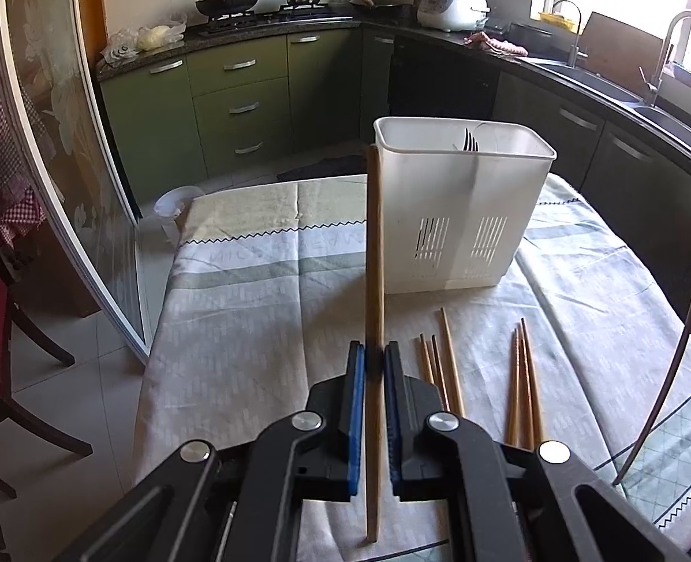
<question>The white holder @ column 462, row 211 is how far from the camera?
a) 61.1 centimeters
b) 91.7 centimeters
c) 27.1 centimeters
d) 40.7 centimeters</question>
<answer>c) 27.1 centimeters</answer>
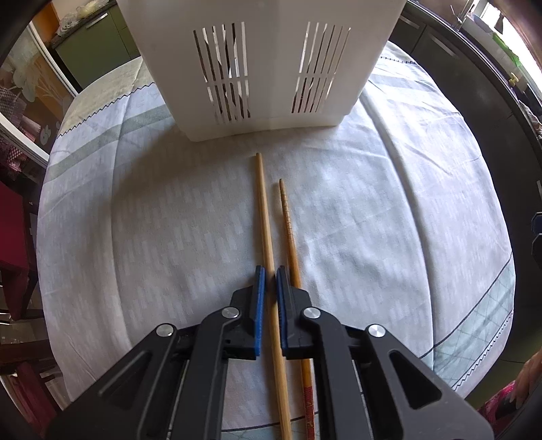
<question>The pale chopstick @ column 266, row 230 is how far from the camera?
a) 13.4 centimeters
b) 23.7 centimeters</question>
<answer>a) 13.4 centimeters</answer>
